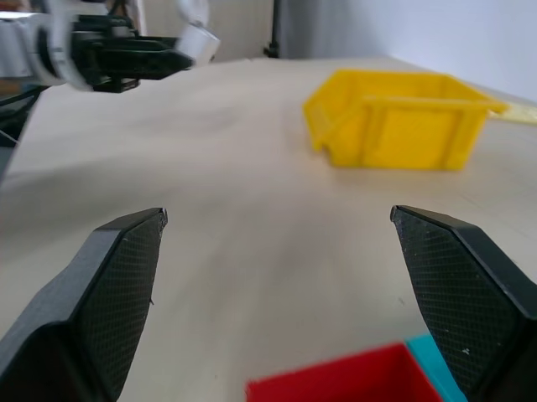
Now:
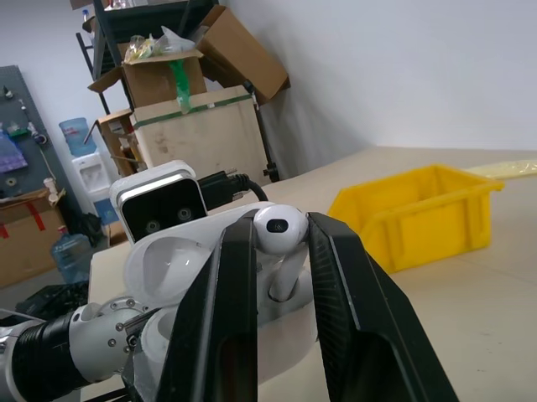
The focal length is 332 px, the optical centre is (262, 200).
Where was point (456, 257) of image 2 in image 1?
[426, 171]
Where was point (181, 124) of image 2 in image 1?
out of view
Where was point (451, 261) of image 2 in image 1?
[419, 173]
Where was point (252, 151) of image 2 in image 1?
[259, 18]
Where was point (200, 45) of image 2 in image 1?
out of view
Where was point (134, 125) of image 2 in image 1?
out of view
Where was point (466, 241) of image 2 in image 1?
[442, 158]
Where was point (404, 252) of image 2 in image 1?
[378, 149]
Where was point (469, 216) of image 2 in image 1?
[457, 131]
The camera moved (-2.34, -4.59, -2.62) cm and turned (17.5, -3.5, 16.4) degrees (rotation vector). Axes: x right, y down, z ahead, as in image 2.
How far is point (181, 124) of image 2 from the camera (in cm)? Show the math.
Match in image 1: out of view, so can't triangulate
Estimated depth ≈ 103.9 cm
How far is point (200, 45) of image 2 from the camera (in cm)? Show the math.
Match in image 1: out of view, so can't triangulate
Estimated depth ≈ 105.6 cm
